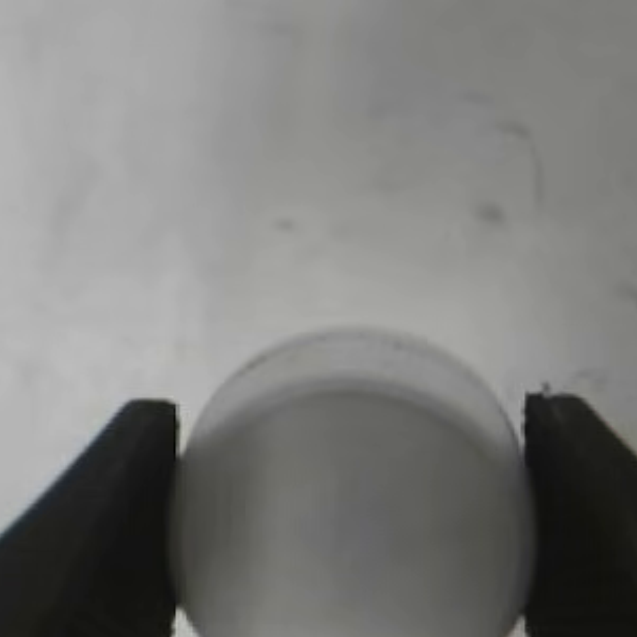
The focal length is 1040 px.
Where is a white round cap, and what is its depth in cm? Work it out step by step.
Position in the image: (354, 517)
Endpoints: (172, 520), (530, 520)
Apparent size = 530 - 172 = 358 px
True size ≈ 3.6 cm
Distance from the camera = focal length × true size / apparent size = 1040 × 3.6 / 358 = 10.5 cm
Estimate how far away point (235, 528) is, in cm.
10.4
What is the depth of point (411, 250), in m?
0.17
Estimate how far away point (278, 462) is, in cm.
10.2
